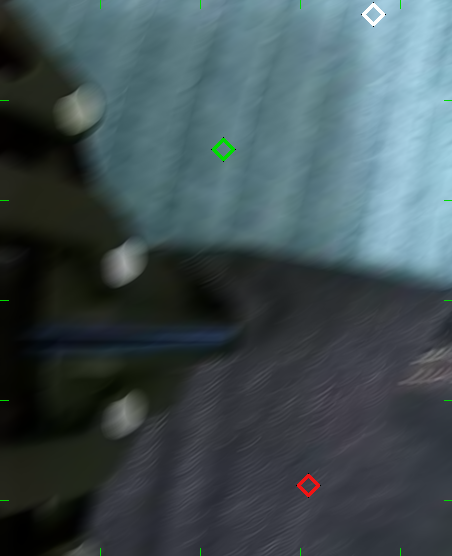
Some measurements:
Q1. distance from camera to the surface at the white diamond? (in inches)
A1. 5.0 inches

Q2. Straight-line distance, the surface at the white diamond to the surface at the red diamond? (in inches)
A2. 5.5 inches

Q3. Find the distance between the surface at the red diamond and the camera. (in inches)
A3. 4.9 inches

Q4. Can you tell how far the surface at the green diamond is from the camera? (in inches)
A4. 4.7 inches

